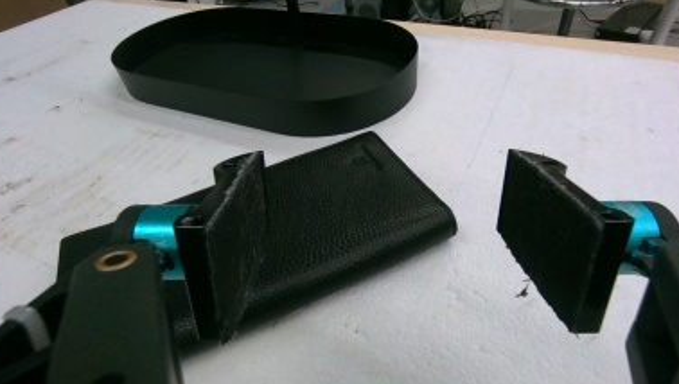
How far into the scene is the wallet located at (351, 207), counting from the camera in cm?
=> 20.3 cm
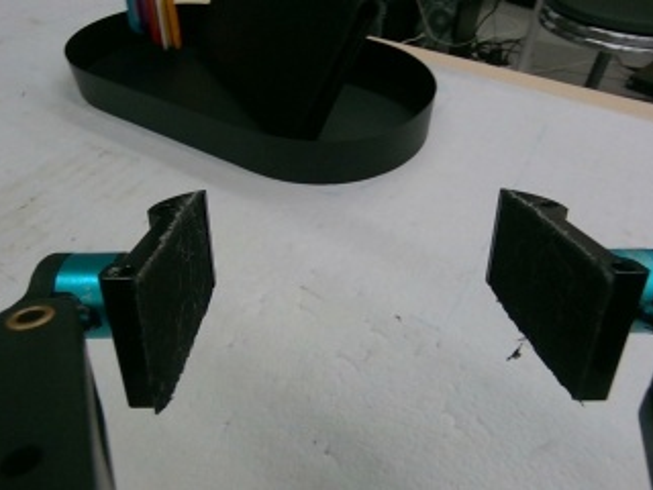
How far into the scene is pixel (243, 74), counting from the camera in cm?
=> 32.9 cm
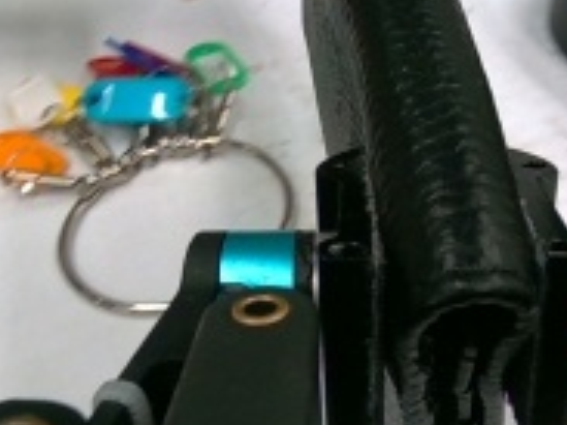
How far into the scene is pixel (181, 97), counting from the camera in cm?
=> 29.0 cm
